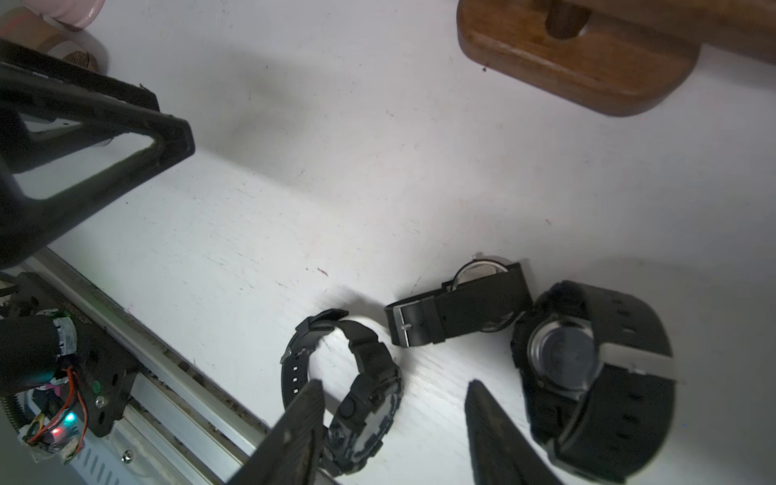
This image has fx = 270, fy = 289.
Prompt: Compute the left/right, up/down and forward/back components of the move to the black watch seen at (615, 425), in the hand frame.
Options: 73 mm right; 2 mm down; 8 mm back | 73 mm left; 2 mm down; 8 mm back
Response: 73 mm right; 2 mm down; 8 mm back

